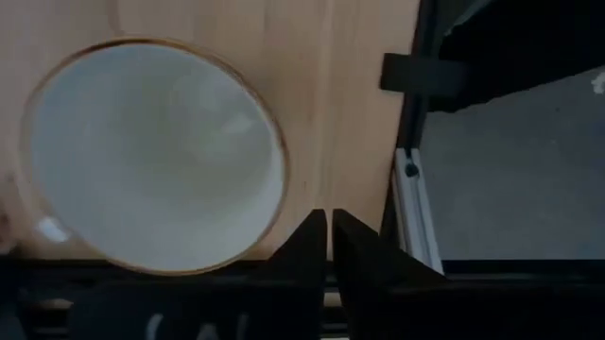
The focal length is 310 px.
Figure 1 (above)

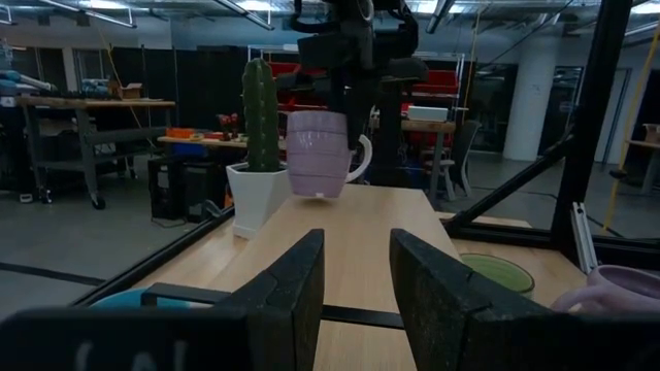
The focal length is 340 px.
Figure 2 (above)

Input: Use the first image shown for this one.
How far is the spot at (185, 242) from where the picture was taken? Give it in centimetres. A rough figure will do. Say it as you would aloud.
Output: thirteen centimetres
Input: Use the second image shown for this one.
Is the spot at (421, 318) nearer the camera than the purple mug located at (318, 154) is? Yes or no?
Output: yes
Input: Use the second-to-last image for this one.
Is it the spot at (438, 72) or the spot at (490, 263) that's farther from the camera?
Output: the spot at (490, 263)
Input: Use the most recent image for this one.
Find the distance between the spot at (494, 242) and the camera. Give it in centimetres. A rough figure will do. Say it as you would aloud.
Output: seventy-two centimetres
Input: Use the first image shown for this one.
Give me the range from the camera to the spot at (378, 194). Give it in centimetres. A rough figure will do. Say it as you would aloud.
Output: twenty-seven centimetres
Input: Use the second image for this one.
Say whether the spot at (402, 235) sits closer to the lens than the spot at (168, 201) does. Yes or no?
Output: yes
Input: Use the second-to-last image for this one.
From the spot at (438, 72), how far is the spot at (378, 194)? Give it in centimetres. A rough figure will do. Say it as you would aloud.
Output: eleven centimetres
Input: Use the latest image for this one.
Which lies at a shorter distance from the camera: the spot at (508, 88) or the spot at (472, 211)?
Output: the spot at (472, 211)
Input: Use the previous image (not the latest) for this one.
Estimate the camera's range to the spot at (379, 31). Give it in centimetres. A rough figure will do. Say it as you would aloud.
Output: twenty-two centimetres
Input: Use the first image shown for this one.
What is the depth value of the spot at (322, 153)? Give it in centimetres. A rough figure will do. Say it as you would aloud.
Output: twenty-five centimetres
